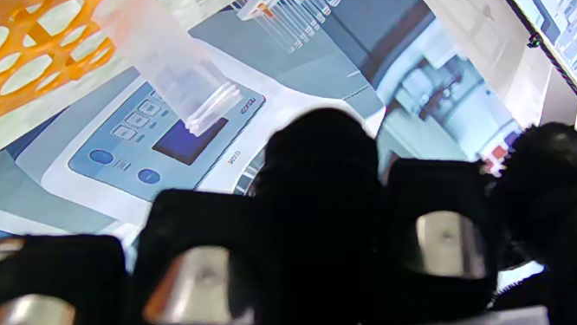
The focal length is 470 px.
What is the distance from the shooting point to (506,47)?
104.47 inches

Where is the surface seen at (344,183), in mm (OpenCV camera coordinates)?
(9, 3, 74)

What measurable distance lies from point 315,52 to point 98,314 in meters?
1.089

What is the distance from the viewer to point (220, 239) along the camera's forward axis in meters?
0.062

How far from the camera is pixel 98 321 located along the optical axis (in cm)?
6.0

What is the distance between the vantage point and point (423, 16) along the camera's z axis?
1278mm

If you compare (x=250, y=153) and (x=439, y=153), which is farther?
(x=439, y=153)

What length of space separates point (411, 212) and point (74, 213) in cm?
63.0

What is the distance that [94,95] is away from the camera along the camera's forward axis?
711 mm

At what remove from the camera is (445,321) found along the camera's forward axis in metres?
0.068

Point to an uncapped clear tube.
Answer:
(160, 58)

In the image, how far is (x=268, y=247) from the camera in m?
0.064

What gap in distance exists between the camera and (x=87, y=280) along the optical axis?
6.2 centimetres

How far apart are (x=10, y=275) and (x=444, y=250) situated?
60 mm

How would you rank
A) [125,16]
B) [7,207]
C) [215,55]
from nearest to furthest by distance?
[125,16] < [7,207] < [215,55]

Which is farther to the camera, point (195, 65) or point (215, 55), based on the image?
point (215, 55)

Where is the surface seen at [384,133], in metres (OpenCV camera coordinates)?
(0.224, -0.067, 1.115)
